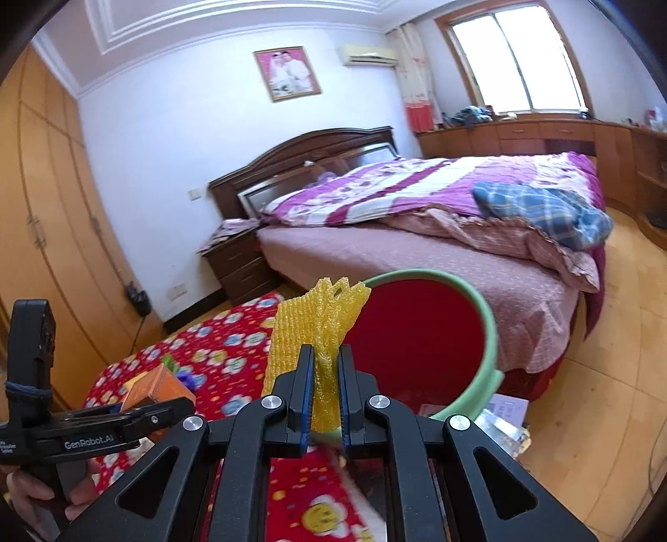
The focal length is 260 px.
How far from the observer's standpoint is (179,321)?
196.2 centimetres

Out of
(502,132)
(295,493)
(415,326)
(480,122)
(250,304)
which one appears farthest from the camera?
(480,122)

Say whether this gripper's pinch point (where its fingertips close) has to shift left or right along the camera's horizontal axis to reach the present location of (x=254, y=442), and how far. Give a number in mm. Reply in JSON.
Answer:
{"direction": "left", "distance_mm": 21}

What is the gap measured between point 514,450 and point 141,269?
2.36m

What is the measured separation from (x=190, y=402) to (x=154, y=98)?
8.157 feet

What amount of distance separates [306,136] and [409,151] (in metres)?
1.43

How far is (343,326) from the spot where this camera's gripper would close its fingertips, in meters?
0.02

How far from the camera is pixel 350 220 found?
1133 millimetres

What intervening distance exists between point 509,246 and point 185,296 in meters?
2.20

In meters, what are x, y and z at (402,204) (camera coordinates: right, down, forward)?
(0.263, -0.284, 0.854)

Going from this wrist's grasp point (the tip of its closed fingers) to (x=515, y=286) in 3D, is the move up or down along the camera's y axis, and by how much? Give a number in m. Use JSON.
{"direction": "up", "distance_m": 0.035}

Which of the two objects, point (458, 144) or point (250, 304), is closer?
point (250, 304)

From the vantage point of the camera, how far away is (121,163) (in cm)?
140.9

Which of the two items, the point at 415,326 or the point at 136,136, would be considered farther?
the point at 136,136

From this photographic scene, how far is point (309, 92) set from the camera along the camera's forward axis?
204.5 centimetres

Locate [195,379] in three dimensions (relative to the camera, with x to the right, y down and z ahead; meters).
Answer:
(-0.206, 0.146, 0.343)

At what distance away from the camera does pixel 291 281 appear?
165.3 centimetres

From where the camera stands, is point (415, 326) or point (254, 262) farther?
point (254, 262)

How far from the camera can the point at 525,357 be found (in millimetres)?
402

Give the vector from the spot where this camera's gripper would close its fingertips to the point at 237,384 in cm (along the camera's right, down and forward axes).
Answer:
(-11.9, 9.3, 17.5)

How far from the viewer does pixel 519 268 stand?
43.5 centimetres

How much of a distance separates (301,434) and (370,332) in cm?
32.7

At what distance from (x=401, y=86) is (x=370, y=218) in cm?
281.7

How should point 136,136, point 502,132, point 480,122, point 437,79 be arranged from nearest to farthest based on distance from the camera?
1. point 136,136
2. point 502,132
3. point 480,122
4. point 437,79

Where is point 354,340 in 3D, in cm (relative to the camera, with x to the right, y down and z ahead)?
(4.1, 8.3, 38.4)

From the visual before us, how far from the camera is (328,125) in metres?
2.23

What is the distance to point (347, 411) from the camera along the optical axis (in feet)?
0.25
